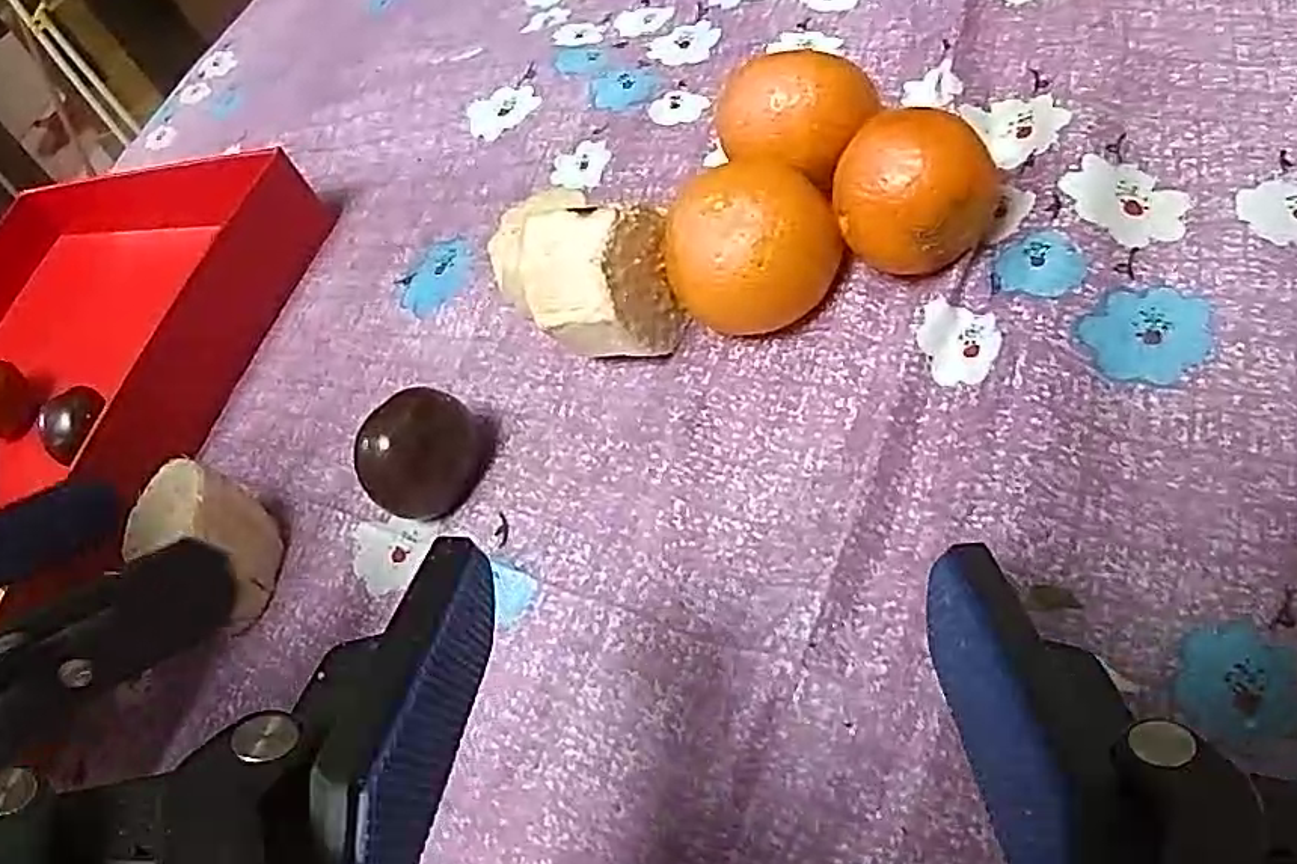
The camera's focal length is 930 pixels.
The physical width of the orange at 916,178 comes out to 32 millimetres.
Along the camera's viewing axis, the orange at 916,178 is 168 millimetres out.
